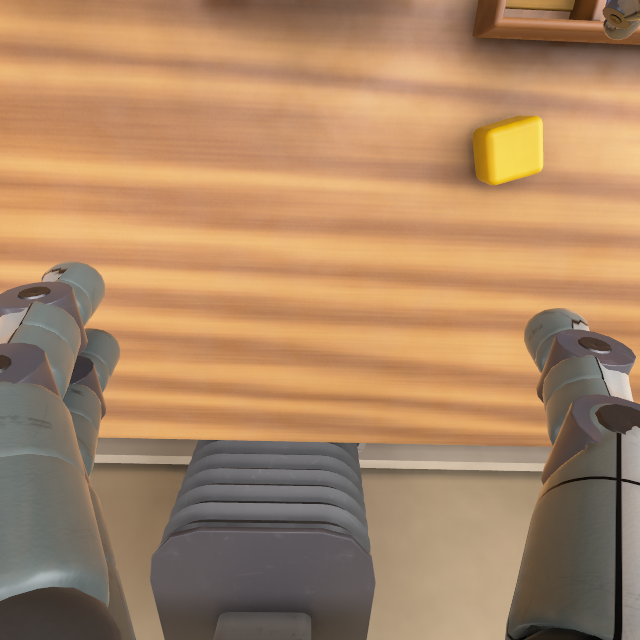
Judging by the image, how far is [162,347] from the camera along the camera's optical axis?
0.414 meters

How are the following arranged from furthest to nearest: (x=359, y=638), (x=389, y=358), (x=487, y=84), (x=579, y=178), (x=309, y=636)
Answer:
(x=359, y=638)
(x=309, y=636)
(x=389, y=358)
(x=579, y=178)
(x=487, y=84)

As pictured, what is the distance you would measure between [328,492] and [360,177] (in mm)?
451

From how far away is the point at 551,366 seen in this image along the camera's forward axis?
0.108 metres

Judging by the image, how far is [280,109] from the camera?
0.312m

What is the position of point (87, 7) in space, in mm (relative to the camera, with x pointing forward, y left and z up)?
(282, 166, 223)

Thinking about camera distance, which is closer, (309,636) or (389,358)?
(389,358)

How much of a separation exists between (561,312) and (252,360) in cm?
33.8

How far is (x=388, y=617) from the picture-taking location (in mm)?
1034

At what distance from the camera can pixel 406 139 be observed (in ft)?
1.060

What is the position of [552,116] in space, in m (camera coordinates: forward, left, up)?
(0.316, -0.186, 0.163)

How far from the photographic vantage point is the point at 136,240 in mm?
361

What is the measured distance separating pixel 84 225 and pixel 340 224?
22.9cm

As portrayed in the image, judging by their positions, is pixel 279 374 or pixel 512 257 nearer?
pixel 512 257

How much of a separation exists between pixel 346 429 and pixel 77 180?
0.369m

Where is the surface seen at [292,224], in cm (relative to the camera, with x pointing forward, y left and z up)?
(35.5, 2.5, 8.6)

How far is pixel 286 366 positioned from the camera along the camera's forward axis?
0.426 m

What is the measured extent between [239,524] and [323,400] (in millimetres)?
227

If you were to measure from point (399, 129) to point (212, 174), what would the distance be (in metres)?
0.159

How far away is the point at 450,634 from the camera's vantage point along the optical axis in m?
1.005

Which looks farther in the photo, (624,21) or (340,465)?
(340,465)

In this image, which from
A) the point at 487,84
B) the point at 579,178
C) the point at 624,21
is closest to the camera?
the point at 624,21

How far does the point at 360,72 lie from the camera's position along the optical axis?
0.301 metres
